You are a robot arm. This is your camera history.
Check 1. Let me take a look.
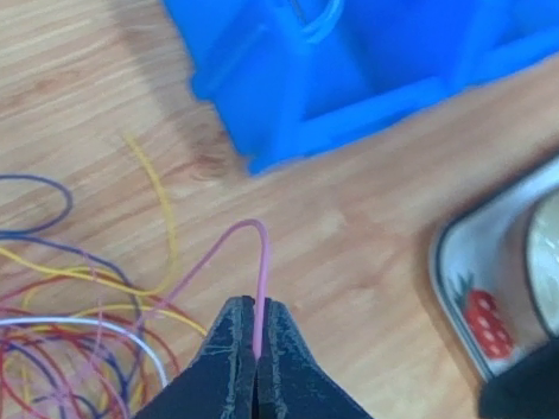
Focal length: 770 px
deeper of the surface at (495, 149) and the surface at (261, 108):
The surface at (495, 149).
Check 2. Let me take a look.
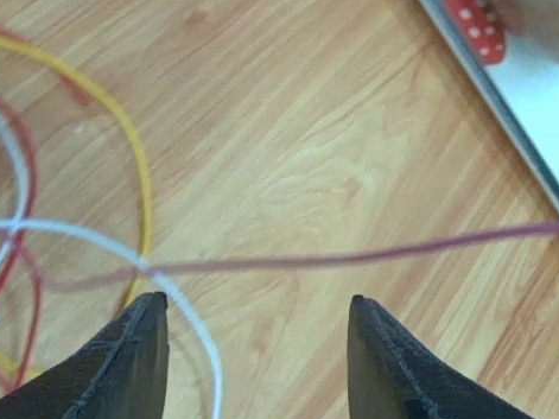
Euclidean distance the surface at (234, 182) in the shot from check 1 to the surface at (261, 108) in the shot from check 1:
5.9 cm.
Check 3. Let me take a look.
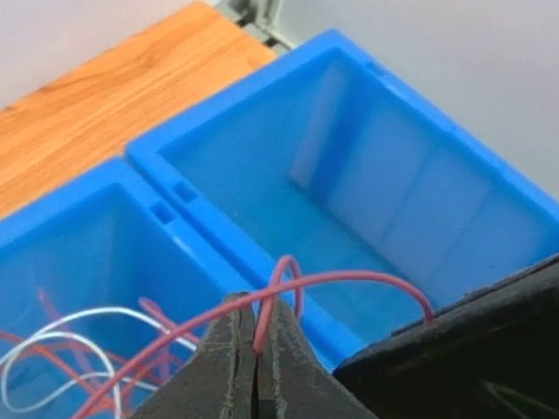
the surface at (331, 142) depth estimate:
46.4 cm.
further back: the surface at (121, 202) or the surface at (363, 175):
The surface at (363, 175).
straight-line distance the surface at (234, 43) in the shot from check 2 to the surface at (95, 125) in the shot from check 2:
6.6 cm.
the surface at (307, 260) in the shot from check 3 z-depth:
46.9 cm.
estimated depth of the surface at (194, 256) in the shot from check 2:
26.7 cm.
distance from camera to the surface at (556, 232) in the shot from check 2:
38.1 cm.
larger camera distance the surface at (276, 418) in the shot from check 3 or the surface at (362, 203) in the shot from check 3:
The surface at (362, 203) in the shot from check 3.
